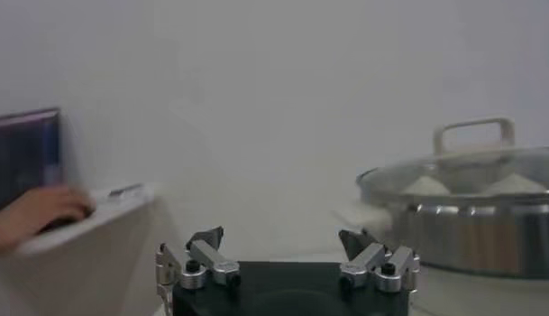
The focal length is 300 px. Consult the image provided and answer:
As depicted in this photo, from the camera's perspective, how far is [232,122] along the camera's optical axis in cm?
72.6

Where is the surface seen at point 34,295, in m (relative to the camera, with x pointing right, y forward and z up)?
(-0.679, 0.818, -0.389)

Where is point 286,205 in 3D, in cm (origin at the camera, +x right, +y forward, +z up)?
(2.8, 72.5, -11.6)

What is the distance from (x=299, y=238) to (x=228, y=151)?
277mm

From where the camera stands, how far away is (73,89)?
76.8cm

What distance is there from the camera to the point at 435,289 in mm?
293

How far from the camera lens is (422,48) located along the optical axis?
643mm

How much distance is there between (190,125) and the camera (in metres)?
0.739

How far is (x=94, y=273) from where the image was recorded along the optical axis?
2.611 feet

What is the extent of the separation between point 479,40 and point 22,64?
3.646ft

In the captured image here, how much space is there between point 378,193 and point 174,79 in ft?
1.936

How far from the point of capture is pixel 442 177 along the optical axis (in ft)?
1.584

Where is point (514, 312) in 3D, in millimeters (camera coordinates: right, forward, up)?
(208, 256, -134)

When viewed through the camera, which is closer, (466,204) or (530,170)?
(466,204)

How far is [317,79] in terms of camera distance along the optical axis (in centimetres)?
69.2

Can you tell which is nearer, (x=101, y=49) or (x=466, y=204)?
(x=466, y=204)

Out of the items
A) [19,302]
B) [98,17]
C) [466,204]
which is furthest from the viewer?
[19,302]

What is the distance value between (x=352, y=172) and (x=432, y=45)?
1.056 ft

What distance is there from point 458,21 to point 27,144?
1.067 m

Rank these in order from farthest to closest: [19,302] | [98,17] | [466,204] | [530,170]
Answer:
[19,302], [98,17], [530,170], [466,204]

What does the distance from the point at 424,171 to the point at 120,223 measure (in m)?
0.730

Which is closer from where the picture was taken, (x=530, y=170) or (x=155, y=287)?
(x=530, y=170)

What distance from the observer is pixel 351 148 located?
69.6 cm
